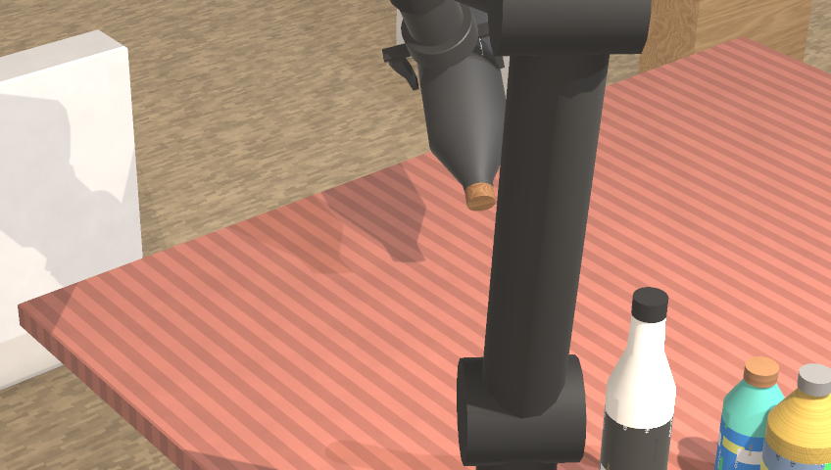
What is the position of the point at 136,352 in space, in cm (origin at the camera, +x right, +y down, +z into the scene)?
(-28.5, 12.1, 179.2)

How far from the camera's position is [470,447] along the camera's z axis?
4.556 feet

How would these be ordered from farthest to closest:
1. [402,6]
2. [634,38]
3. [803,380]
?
[402,6] > [803,380] > [634,38]

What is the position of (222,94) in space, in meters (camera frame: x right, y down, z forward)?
(-0.427, -0.312, 3.880)

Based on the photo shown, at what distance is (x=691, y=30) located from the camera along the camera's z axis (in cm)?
288.6

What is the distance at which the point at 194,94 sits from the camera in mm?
3877

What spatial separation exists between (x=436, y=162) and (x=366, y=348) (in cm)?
41.7

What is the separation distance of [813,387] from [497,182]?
0.716 meters

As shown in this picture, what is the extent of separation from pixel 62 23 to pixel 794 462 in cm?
302.8

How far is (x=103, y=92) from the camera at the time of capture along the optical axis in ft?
9.144

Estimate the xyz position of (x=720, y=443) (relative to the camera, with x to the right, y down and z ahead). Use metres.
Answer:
(0.276, 0.188, 1.582)

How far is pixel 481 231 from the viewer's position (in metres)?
2.017

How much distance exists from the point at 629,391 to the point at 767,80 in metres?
0.994

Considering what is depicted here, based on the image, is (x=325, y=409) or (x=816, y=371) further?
(x=325, y=409)

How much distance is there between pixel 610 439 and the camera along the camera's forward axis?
152.8cm

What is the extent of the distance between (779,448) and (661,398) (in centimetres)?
10.9

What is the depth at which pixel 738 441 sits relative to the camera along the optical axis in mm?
1559

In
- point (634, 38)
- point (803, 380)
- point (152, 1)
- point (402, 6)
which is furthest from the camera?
point (152, 1)

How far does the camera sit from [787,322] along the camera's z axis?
1.863 m

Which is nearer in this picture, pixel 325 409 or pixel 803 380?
pixel 803 380

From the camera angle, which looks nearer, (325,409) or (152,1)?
(325,409)

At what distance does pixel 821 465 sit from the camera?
1.487 metres

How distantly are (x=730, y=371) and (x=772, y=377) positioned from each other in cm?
24.7
